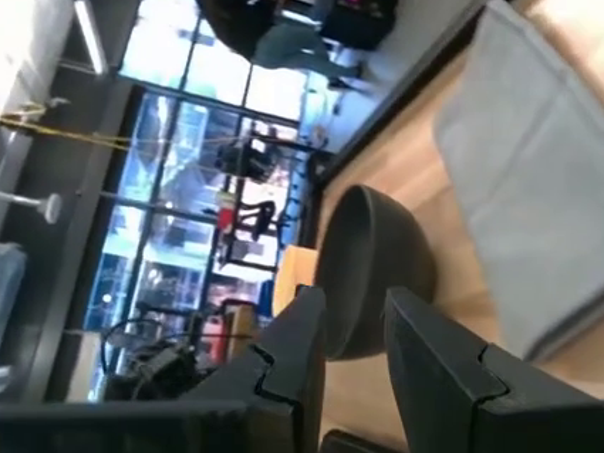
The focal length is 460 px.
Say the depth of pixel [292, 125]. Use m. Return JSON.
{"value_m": 4.522}
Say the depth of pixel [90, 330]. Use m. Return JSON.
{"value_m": 4.033}
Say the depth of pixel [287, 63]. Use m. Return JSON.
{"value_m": 3.448}
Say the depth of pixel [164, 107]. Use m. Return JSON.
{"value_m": 4.377}
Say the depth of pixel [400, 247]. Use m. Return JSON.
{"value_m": 0.328}
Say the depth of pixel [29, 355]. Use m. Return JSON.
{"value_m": 3.938}
